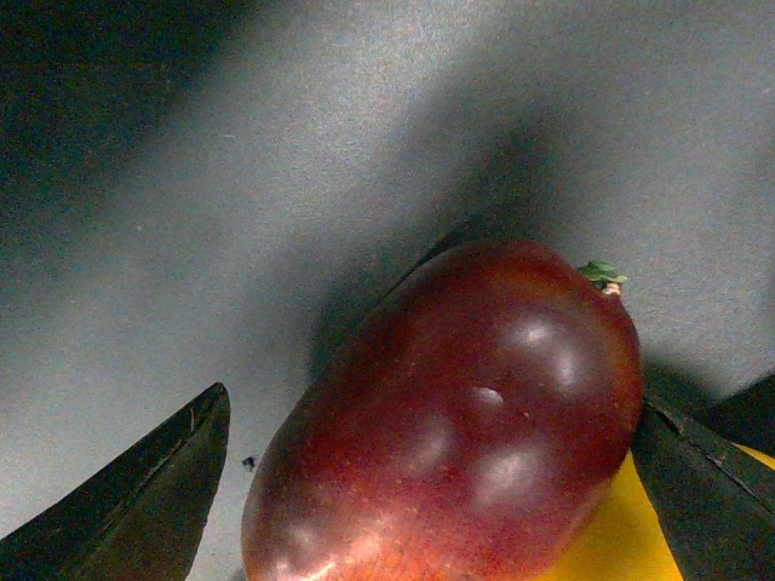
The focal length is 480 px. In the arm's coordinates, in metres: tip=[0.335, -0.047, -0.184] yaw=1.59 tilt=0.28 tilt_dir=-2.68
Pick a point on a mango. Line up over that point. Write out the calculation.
Mango: at (460, 437)
Where the gripper would land: (425, 404)
Offset right in the picture ≈ 0.007 m
Offset up in the picture ≈ 0.004 m
Picture right, in the arm's axes = (cos(yaw), sin(yaw)) = (cos(1.59), sin(1.59)) = (-0.019, 1.000)
Picture up, in the arm's axes = (-sin(yaw), cos(yaw)) = (-1.000, -0.019)
Move = offset right × picture right + offset up × picture up = 0.007 × (-0.019, 1.000) + 0.004 × (-1.000, -0.019) = (-0.004, 0.007) m
Target = tip + move = (0.335, -0.047) + (-0.004, 0.007) = (0.331, -0.040) m
Length of the move = √((-0.004)² + 0.007²) = 0.008 m
Already lined up (within 0.02 m)? 0.008 < 0.02, so yes
